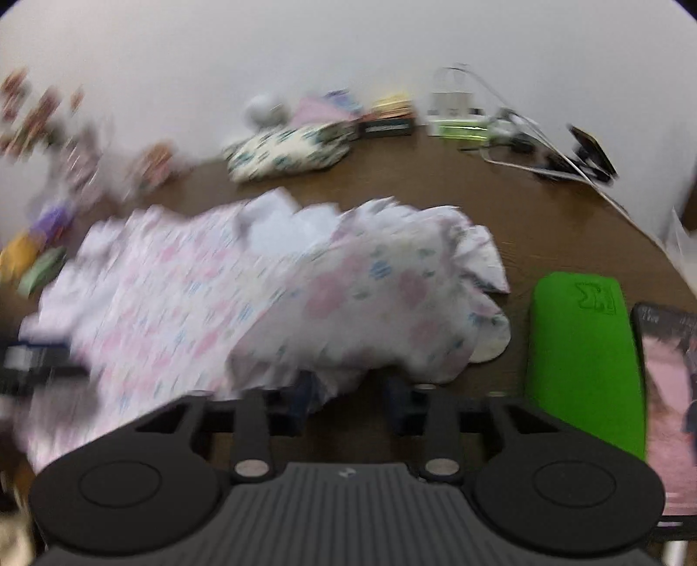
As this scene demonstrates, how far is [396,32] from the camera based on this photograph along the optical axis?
497mm

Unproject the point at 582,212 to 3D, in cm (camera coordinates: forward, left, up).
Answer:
(27.4, -24.5, 9.0)

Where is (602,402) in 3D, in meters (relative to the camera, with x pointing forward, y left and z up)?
(0.104, -0.108, -0.045)

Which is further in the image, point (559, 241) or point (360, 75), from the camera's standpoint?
point (360, 75)

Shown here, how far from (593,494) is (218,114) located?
0.880m

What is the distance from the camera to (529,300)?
0.629ft

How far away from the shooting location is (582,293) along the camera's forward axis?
0.488 feet

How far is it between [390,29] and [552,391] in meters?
0.695

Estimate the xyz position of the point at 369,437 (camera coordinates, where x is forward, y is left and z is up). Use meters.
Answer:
(0.149, -0.009, -0.068)

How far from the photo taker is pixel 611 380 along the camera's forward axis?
109mm

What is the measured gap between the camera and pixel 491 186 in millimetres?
340

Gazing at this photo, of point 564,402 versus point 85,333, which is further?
point 85,333

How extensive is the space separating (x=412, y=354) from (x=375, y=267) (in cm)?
3.9

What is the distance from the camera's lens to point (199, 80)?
61.0cm

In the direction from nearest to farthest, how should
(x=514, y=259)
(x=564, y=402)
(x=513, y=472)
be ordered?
(x=513, y=472), (x=564, y=402), (x=514, y=259)

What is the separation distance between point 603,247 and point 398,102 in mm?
500

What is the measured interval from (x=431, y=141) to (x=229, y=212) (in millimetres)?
374

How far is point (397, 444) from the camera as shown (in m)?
0.143

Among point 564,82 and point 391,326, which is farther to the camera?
point 564,82

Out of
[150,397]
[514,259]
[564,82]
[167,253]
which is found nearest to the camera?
[150,397]

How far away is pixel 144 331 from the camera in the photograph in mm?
227

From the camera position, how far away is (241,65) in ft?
1.908

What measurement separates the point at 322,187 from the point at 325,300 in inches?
12.17
